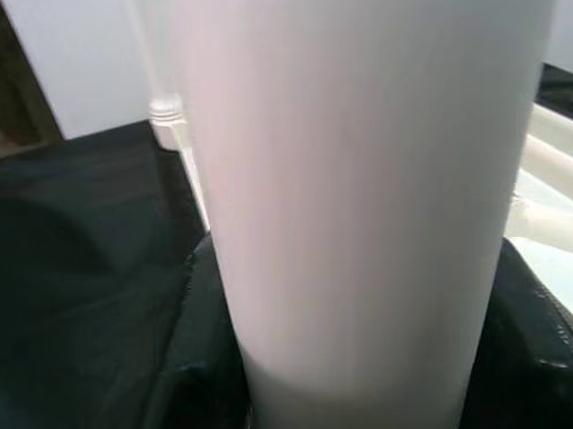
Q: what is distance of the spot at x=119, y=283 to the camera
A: About 11.5 in.
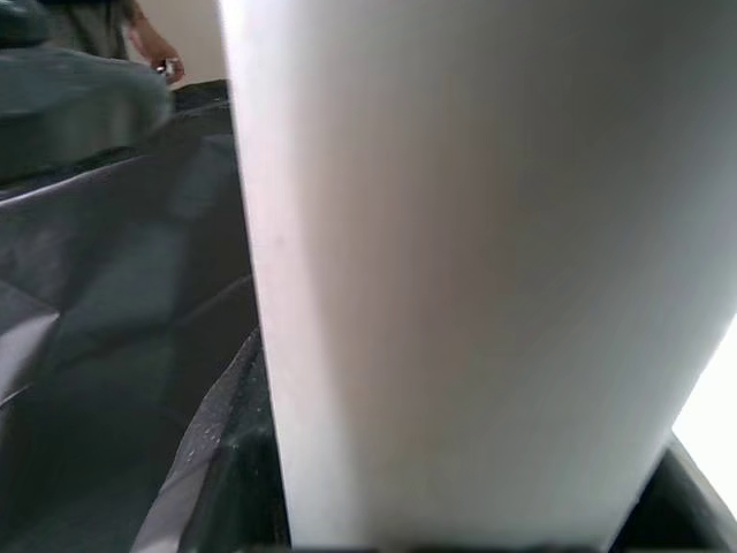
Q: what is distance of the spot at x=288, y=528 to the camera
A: About 2.5 in.
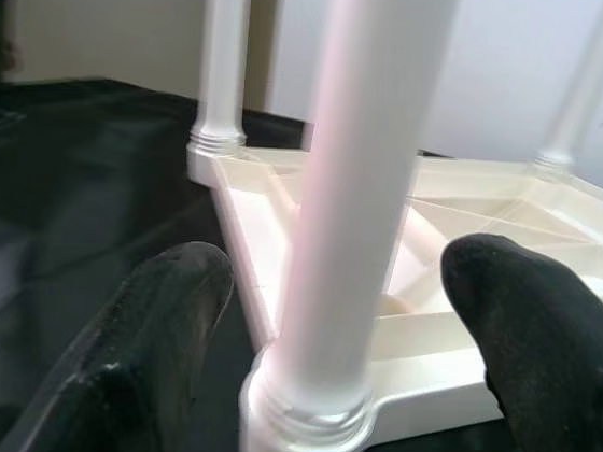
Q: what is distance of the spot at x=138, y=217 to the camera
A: About 13.3 in.
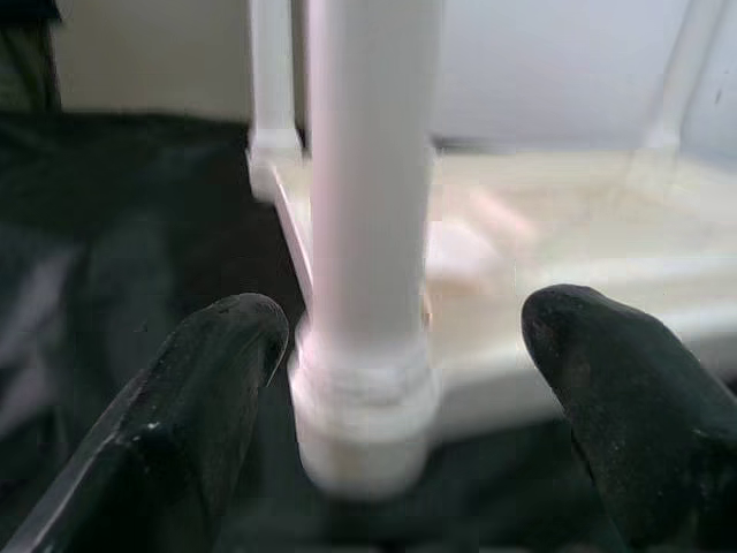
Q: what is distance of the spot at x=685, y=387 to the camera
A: About 2.5 in.
